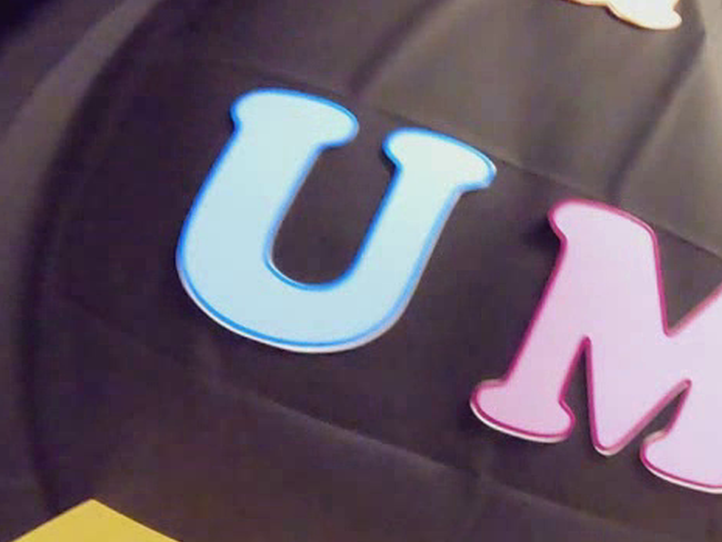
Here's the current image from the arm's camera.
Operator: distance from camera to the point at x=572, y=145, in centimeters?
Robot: 51.1 cm
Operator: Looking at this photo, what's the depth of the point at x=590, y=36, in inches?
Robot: 21.3 in
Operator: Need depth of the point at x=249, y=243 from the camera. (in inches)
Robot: 20.3 in
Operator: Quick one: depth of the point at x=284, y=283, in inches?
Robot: 19.9 in
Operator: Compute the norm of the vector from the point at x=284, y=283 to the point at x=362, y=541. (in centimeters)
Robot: 30.9 cm
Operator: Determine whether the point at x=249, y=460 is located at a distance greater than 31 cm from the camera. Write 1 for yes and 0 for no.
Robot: 1
